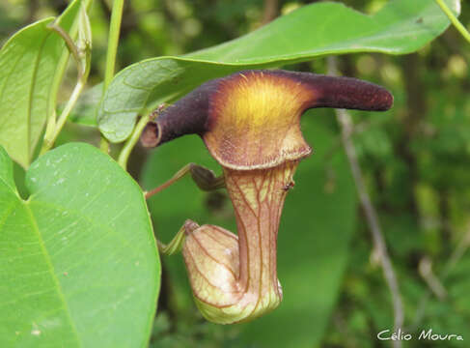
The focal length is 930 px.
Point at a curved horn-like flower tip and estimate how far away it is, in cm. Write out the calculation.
Location: (260, 113)
Edge pixels: (142, 136), (387, 92)
Size in the image = √((387 − 142)² + (136 − 92)²) = 249 px
Actual size ≈ 5.0 cm
Depth = focal length × actual size / size in the image = 930 × 5.0 / 249 = 18.7 cm
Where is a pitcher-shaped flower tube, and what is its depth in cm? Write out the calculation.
Location: (250, 175)
Edge pixels: (211, 320), (279, 71)
Size in the image = √((279 − 211)² + (320 − 71)²) = 258 px
Actual size ≈ 5.2 cm
Depth = focal length × actual size / size in the image = 930 × 5.2 / 258 = 18.7 cm
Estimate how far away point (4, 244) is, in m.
0.17
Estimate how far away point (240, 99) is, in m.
0.18
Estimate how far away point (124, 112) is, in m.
0.20
